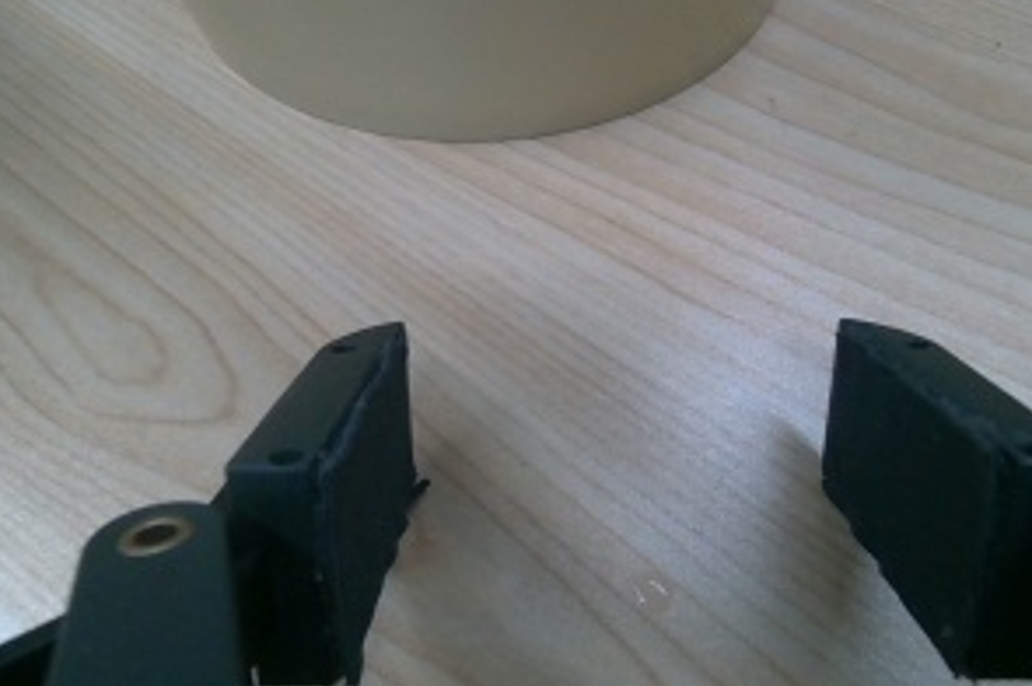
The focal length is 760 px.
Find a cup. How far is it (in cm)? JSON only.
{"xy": [428, 19], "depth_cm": 11.7}
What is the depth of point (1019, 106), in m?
0.146
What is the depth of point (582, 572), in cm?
10.1
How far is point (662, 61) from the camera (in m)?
0.137
